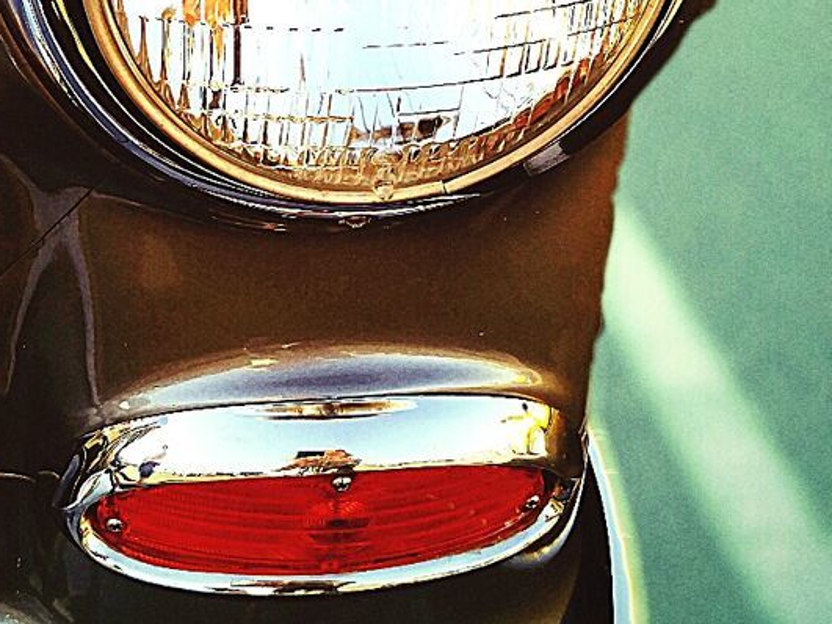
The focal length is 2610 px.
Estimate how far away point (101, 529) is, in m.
0.83
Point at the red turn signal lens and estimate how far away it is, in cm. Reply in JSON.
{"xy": [323, 519], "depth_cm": 84.0}
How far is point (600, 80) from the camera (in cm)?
79.5
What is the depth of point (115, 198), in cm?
79.7
